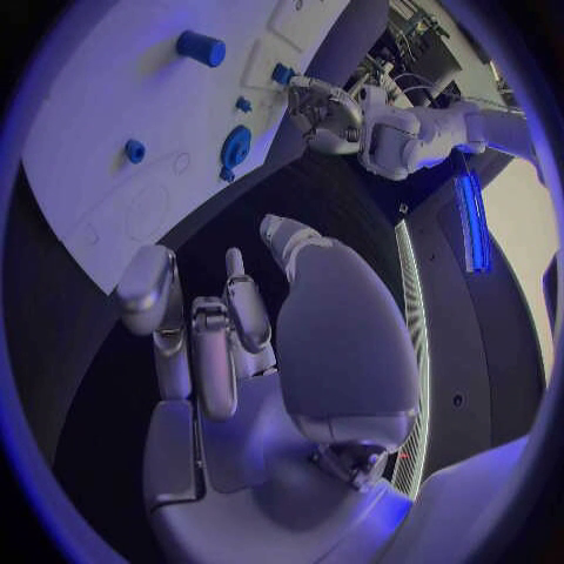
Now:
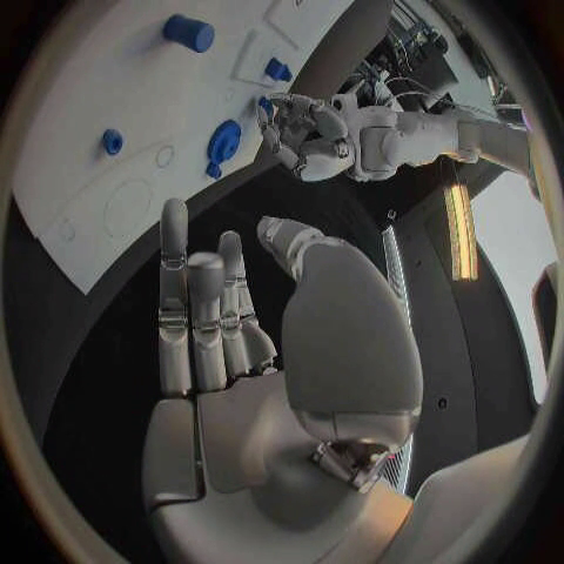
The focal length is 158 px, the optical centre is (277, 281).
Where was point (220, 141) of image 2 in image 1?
[232, 146]
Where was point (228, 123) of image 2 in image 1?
[239, 129]
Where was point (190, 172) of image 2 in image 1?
[206, 176]
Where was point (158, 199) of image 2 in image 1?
[176, 203]
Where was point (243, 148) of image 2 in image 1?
[254, 152]
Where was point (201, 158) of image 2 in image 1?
[215, 163]
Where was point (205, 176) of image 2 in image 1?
[219, 180]
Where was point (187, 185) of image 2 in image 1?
[203, 188]
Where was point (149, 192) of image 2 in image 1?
[169, 196]
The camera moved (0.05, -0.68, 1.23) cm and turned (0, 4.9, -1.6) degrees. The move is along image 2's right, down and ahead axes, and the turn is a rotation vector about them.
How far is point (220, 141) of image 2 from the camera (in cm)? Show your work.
Match in image 1: (232, 146)
Lens distortion: too large to triangulate
Estimated depth ≈ 17.7 cm
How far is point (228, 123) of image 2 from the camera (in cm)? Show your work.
Match in image 1: (239, 129)
Lens distortion: too large to triangulate
Estimated depth ≈ 16.9 cm
